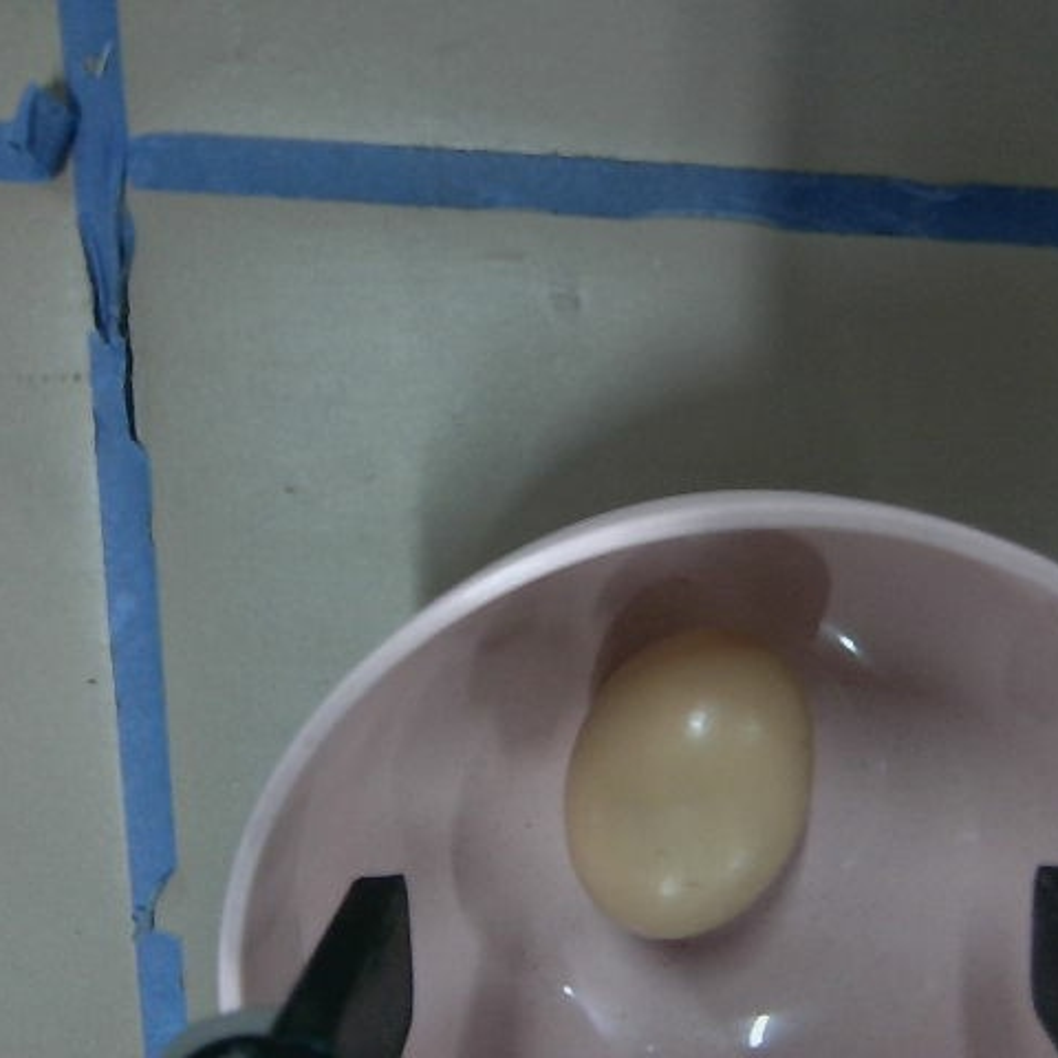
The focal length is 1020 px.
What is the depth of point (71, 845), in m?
0.213
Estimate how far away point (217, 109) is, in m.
0.173
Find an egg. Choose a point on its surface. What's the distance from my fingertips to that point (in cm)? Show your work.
Where the fingertips would meet: at (713, 898), depth ≈ 16.0 cm
Egg: at (688, 772), depth ≈ 17.5 cm
Ahead = object depth - fingertip depth = 17.5 - 16.0 = 1.5 cm
Right of the fingertips ≈ -0.3 cm
Down from the fingertips ≈ -1.6 cm
Distance = sqrt(ahead^2 + right^2 + down^2) = sqrt(1.5^2 + (-0.3)^2 + (-1.6)^2) = 2.2 cm
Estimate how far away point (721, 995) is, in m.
0.210
